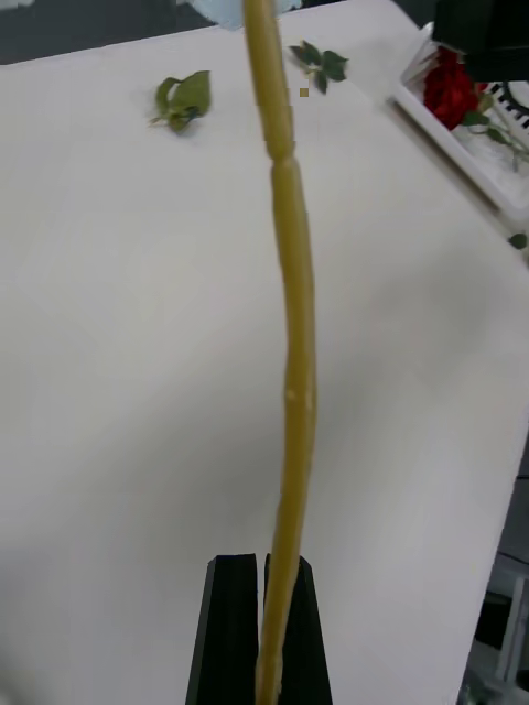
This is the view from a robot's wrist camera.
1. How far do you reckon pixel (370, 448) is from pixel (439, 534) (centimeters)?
Approximately 11.3 cm.
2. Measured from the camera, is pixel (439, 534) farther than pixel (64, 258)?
Yes.
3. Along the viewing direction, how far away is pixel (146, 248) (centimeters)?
Approximately 42.0 cm.
